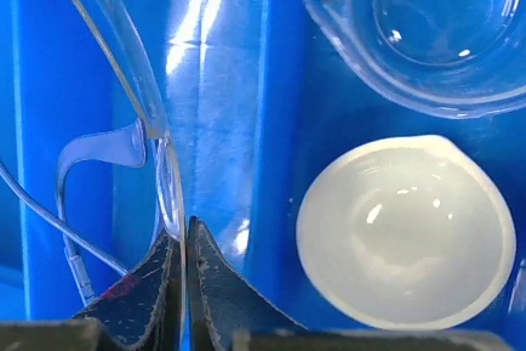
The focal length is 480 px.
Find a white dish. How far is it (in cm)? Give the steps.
Pixel: (405, 232)
Endpoints: (296, 237), (512, 228)
Span in pixels = √((512 − 296)² + (237 − 228)²) = 216 px
Physical span ≈ 6.4 cm
Distance from the camera = focal length × physical span / span in pixels = 480 × 6.4 / 216 = 14.2 cm
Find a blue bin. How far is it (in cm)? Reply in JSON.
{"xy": [284, 52], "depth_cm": 14.6}
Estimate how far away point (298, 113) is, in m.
0.177
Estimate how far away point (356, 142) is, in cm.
17.3
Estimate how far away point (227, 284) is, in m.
0.094
